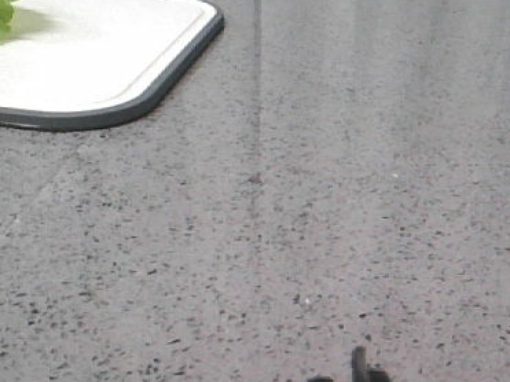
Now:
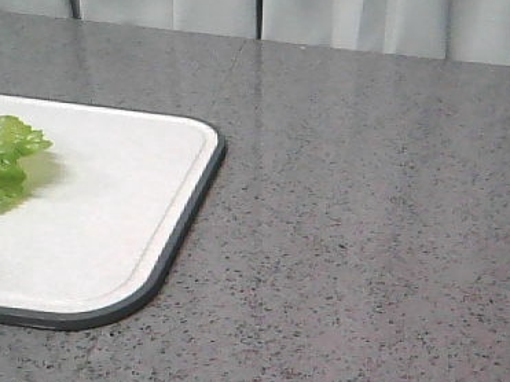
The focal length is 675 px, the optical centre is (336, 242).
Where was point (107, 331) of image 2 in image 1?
[97, 134]
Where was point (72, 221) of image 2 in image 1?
[61, 57]
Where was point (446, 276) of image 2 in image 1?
[461, 114]
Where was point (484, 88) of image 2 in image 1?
out of view
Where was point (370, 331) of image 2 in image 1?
[383, 146]
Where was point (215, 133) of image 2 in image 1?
[212, 8]
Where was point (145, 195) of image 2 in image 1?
[139, 43]
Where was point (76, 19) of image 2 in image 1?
out of view
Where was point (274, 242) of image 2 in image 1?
[277, 85]
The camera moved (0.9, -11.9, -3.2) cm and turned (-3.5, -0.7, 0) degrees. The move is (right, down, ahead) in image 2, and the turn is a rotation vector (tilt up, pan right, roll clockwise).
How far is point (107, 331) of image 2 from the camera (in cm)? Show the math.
Match in image 1: (97, 134)
Lens distortion: small
Corrected for the turn = (97, 134) rotated by (3.5, 0.7, 0) degrees = (104, 92)
Shift in y = 92 − 331 = -239 px
Pixels from centre = 92 − 242 = -150 px
Depth = (focal length × move down − pixels from centre × move ahead) / shift = (675 × (-11.9) − (-150) × (-3.2)) / (-239) = (-8032.5 − 480) / (-239) = -8512.5 / (-239) = 35.6 cm
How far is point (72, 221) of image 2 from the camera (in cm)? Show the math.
Match in image 1: (61, 57)
Lens distortion: small
Corrected for the turn = (61, 57) rotated by (3.5, 0.7, 0) degrees = (65, 13)
Shift in y = 13 − 221 = -208 px
Pixels from centre = 13 − 242 = -229 px
Depth = (focal length × move down − pixels from centre × move ahead) / shift = (675 × (-11.9) − (-229) × (-3.2)) / (-208) = (-8032.5 − 732.8) / (-208) = -8765.3 / (-208) = 42.1 cm
